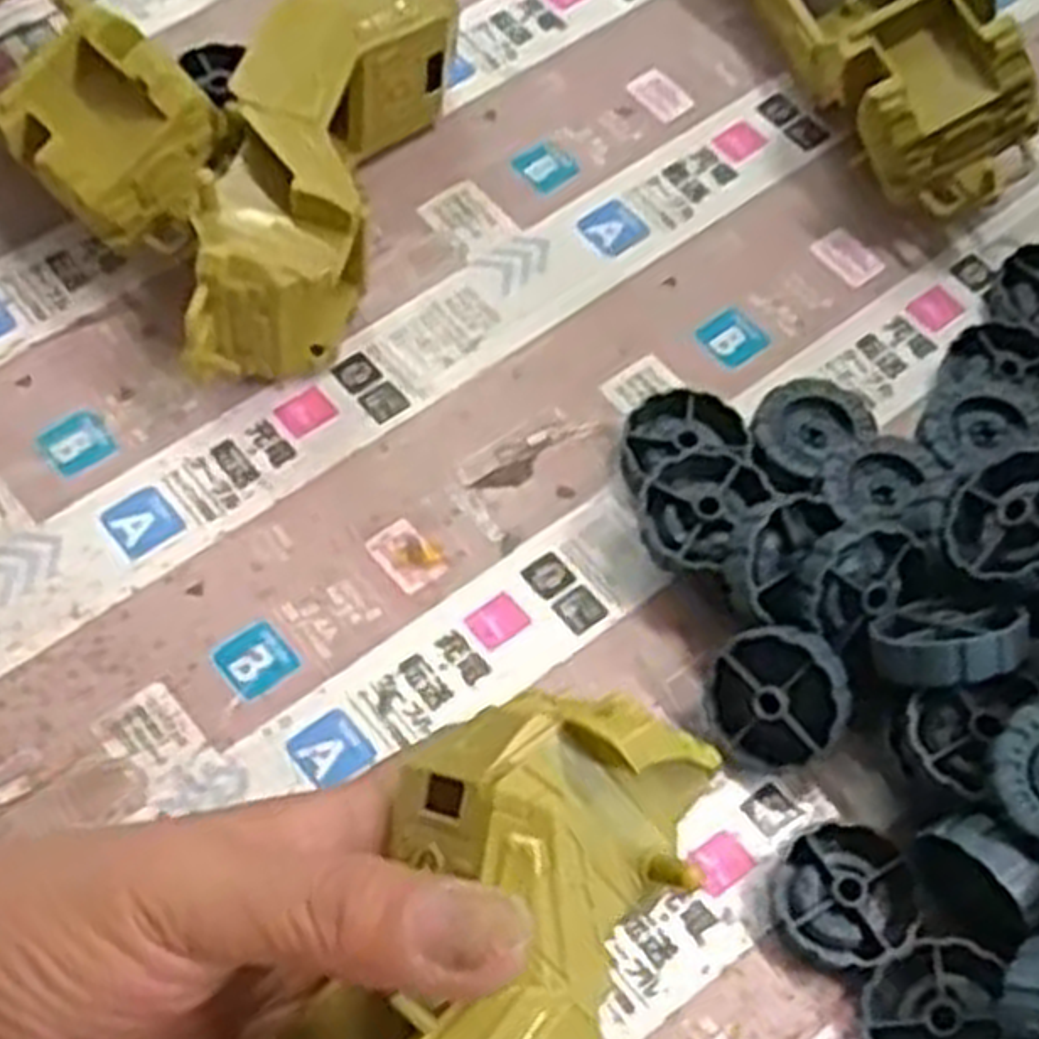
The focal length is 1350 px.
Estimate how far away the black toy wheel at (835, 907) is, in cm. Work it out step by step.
Opposite edges: (840, 821), (840, 975)
True span ≈ 4.1 cm
Apparent span = 975 − 821 = 154 px
Depth = focal length × true span ÷ apparent span = 1350 × 4.1 ÷ 154 = 35.9 cm
